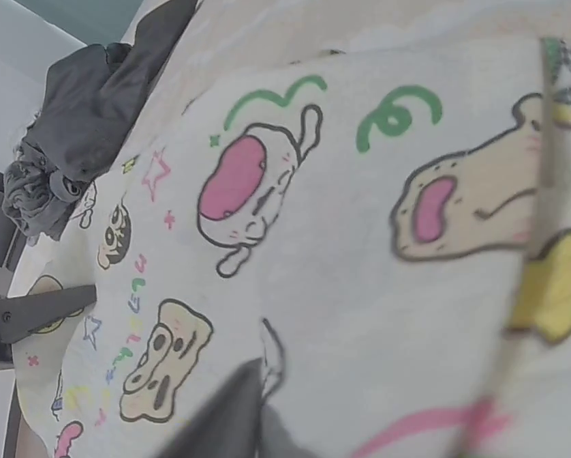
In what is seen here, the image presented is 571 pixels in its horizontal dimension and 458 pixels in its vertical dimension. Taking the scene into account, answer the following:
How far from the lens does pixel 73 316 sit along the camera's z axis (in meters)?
0.214

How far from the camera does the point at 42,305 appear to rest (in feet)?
0.673

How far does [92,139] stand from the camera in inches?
15.55

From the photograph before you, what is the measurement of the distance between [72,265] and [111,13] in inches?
94.61

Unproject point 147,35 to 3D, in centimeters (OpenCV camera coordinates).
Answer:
(-19.0, -25.3, 41.3)

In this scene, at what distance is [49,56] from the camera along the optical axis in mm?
2025

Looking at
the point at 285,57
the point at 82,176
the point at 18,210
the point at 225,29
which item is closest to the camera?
the point at 285,57

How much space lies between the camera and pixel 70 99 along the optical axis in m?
0.512

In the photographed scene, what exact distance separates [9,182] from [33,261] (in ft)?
0.818

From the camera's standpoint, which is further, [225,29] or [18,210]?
[18,210]

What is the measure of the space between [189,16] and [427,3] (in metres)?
0.397

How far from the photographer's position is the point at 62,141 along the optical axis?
0.406 metres

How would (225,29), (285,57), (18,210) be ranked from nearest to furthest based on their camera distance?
1. (285,57)
2. (225,29)
3. (18,210)

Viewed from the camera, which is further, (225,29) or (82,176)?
(82,176)

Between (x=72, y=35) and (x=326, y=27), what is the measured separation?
111.13 inches

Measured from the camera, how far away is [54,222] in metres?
0.492

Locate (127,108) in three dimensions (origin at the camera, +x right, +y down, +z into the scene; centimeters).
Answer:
(-20.0, -14.4, 40.4)

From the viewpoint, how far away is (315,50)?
174 millimetres

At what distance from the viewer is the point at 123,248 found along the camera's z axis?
0.667 ft

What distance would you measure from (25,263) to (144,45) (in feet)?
2.059

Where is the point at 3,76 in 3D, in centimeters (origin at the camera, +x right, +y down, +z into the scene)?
(-196.0, -96.4, 189.3)
